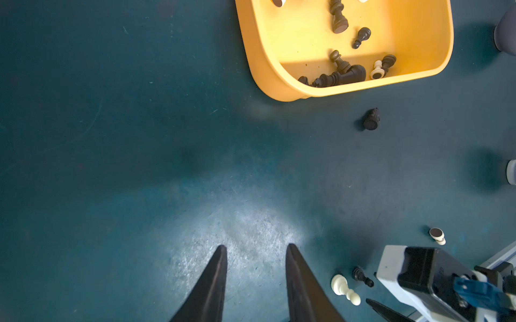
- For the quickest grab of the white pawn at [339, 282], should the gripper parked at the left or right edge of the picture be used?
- right
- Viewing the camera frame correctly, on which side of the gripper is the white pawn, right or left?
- right
